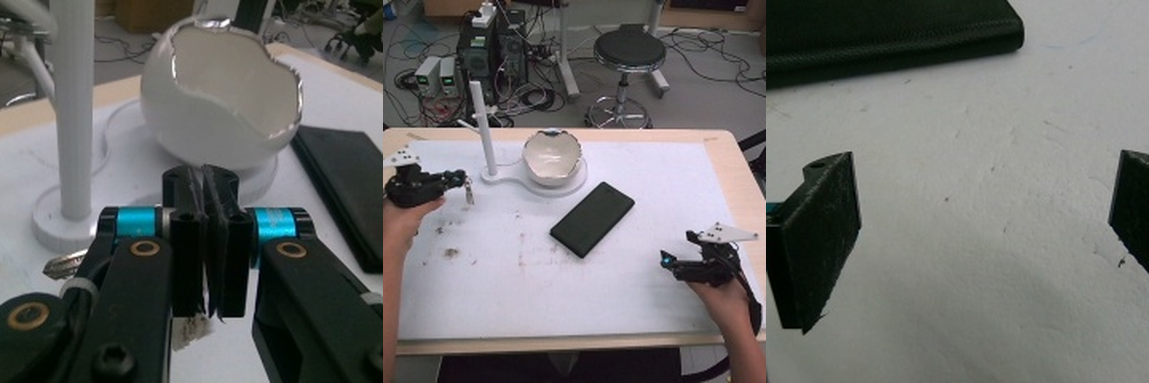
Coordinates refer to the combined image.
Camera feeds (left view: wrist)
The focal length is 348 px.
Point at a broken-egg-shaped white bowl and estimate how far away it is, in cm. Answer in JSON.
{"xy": [227, 88], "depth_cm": 33.3}
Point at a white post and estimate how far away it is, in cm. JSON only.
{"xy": [72, 112], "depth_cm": 18.5}
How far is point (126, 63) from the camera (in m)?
2.13
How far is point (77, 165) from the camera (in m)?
0.21
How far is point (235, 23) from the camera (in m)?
1.38
